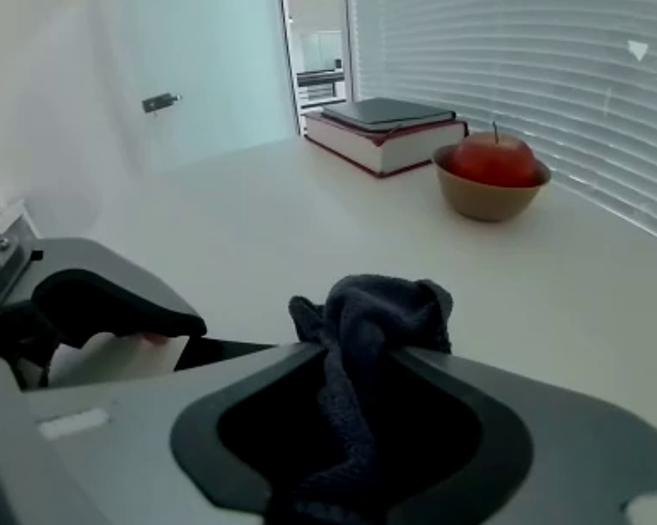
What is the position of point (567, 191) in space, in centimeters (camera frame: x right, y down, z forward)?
(31.9, -8.5, 25.1)

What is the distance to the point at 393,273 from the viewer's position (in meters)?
0.191

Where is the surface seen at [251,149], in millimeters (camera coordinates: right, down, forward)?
(-161, -227, 488)

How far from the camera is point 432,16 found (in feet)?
1.224

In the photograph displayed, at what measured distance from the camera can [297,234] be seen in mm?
245

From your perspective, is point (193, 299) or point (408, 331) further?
point (193, 299)

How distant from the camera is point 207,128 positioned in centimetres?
142.6

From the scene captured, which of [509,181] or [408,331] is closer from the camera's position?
[408,331]

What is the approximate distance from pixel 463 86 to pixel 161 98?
1.618 m

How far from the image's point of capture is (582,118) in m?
0.229

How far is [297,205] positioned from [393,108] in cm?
24.9

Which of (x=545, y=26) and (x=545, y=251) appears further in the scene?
(x=545, y=26)

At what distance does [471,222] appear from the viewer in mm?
225

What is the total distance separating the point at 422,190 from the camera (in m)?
0.281

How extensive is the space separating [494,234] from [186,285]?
275 mm

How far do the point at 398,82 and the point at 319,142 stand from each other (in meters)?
0.354

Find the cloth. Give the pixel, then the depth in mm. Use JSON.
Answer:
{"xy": [366, 319], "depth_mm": 102}

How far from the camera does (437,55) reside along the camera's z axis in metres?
0.417
